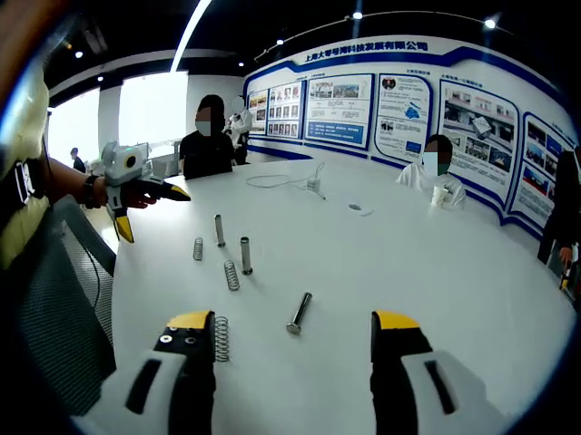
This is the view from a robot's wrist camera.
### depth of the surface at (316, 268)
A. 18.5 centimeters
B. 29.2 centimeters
B

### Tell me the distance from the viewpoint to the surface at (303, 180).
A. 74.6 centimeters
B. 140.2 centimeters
A

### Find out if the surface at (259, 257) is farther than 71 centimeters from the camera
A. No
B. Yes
A

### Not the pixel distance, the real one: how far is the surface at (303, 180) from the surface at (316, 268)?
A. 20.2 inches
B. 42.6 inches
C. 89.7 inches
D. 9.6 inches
A

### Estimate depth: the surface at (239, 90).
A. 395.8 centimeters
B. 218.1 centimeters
A

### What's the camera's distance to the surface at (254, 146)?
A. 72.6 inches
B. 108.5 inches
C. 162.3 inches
C

